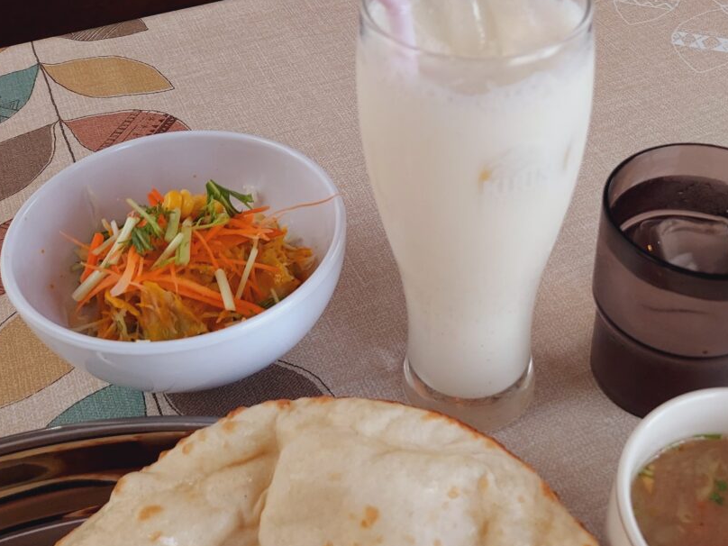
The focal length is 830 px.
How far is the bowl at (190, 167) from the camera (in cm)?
34.1
